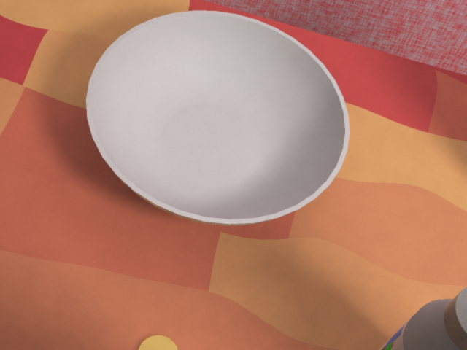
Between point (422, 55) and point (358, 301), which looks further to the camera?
point (422, 55)

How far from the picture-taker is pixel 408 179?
19.97 inches

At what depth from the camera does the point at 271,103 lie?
1.668ft

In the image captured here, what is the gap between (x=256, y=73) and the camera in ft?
1.68

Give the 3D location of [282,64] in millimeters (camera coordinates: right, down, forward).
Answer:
(33, -76, 506)

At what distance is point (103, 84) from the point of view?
0.46m

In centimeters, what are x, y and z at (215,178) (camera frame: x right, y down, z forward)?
(-1.2, 0.2, 47.5)

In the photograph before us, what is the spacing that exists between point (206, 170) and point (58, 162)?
0.307 feet

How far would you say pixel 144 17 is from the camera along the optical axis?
54.5 cm

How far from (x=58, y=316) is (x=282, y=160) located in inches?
6.90

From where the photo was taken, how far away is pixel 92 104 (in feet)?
1.45

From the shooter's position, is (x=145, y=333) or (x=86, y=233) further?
(x=86, y=233)

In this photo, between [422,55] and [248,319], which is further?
[422,55]

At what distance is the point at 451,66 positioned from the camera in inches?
29.71

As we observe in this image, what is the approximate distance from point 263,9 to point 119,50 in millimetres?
305

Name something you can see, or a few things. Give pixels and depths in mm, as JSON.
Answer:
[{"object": "bowl", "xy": [217, 117], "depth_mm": 502}]

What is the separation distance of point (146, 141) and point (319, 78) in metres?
0.12

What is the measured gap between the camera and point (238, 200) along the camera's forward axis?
0.47 m
